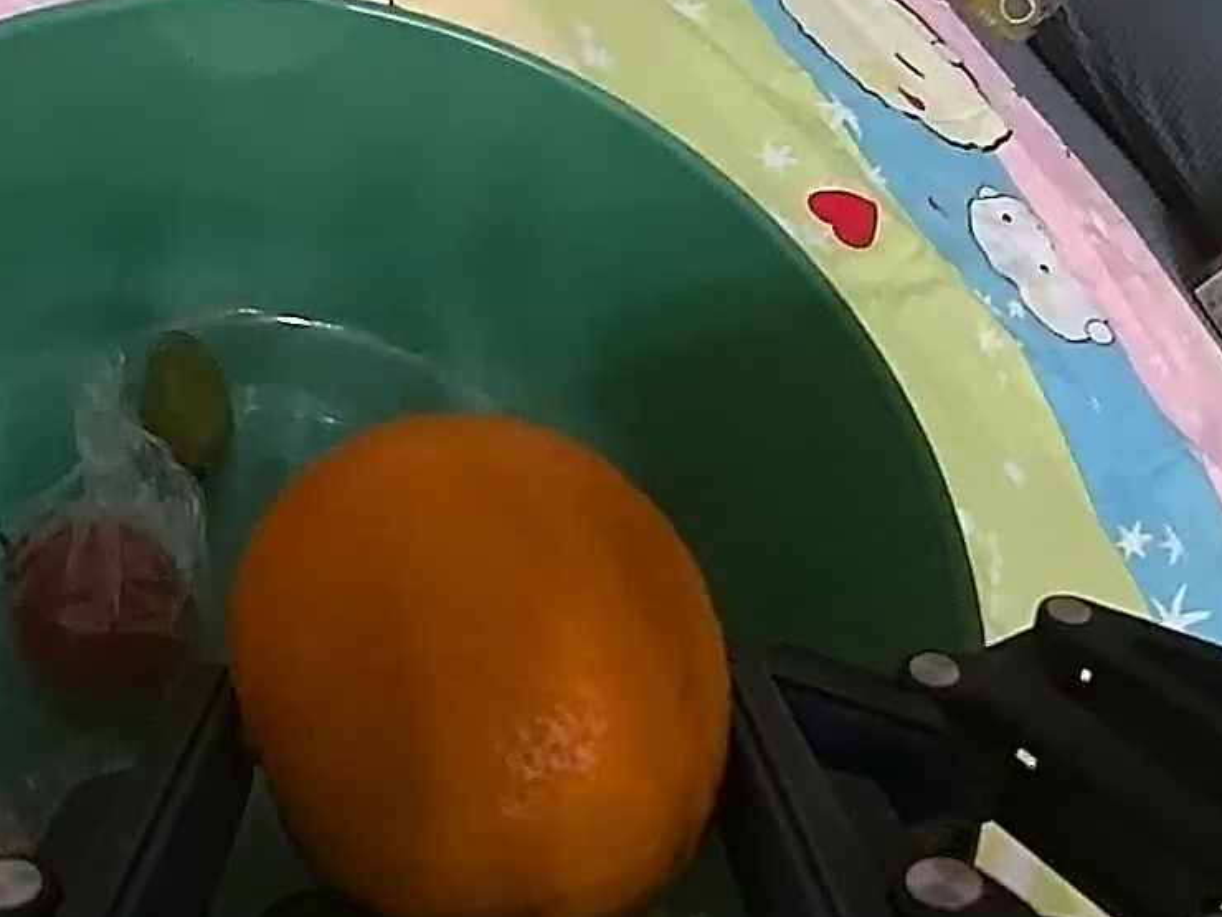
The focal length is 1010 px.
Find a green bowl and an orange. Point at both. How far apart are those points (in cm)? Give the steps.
Green bowl: pixel (392, 213), depth ~ 20.2 cm
Orange: pixel (474, 638), depth ~ 9.4 cm
Difference in the image plane ~ 6.6 cm
Depth difference = 20.2 - 9.4 = 10.8 cm
Distance = sqrt(difference in the image plane**2 + depth difference**2) = sqrt(6.6**2 + 10.8**2) = 12.7 cm
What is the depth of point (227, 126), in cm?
18.0
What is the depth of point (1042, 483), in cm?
30.0
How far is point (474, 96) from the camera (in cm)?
18.5
